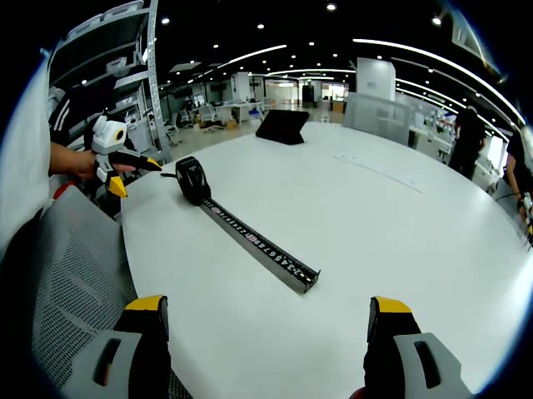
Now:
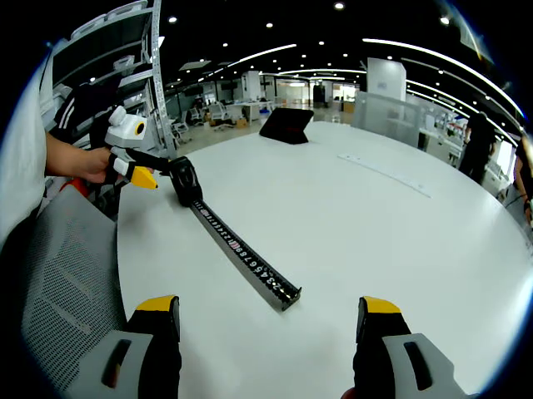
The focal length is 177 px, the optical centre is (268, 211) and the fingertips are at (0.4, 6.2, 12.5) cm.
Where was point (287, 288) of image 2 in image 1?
[306, 272]
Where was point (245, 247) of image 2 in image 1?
[262, 239]
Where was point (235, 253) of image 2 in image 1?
[253, 246]
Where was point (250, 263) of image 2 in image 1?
[269, 253]
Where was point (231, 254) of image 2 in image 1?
[249, 247]
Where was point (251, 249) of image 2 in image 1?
[268, 241]
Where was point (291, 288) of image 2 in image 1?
[311, 272]
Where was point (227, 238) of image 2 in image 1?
[243, 232]
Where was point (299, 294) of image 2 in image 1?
[317, 277]
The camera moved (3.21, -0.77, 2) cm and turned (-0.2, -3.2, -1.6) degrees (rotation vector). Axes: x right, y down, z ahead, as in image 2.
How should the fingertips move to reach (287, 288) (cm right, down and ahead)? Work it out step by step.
Same point in image 1: (306, 272)
Lens distortion: small
With the camera's turn undone = (306, 272) rotated by (0.2, 3.2, 1.6) degrees = (315, 273)
Parallax in x = 315 − 287 = 28 px
Pixels from centre = 315 − 268 = 47 px
Depth = (focal length × move right − pixels from centre × move ahead) ÷ parallax = (177 × 3.21 − 47 × 2) ÷ 28 = (568.17 − 94) ÷ 28 = 474.17 ÷ 28 = 16.9 cm
Right of the camera ≈ 1.9 cm
Down from the camera ≈ 8.0 cm
Offset = (right, down, depth) − fingertips = (1.9, 8.0, 16.9) − (0.4, 6.2, 12.5) = (1.5, 1.8, 4.4) cm
Between the fingers? no
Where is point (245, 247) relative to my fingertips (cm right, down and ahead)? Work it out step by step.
Same point in image 1: (262, 239)
Lens distortion: small
With the camera's turn undone = (262, 239) rotated by (0.2, 3.2, 1.6) degrees = (271, 238)
Parallax in x = 271 − 245 = 26 px
Pixels from centre = 271 − 268 = 3 px
Depth = (focal length × move right − pixels from centre × move ahead) ÷ parallax = (177 × 3.21 − 3 × 2) ÷ 26 = (568.17 − 6) ÷ 26 = 562.17 ÷ 26 = 21.6 cm
Right of the camera = (x − centre x) × depth ÷ focal length = (245 − 268) × 21.6 ÷ 177 = -2.8 cm
Down from the camera = (y − centre y) × depth ÷ focal length = (247 − 211) × 21.6 ÷ 177 = 4.4 cm
Offset = (right, down, depth) − fingertips = (-2.8, 4.4, 21.6) − (0.4, 6.2, 12.5) = (-3.2, -1.8, 9.1) cm
Between the fingers? no
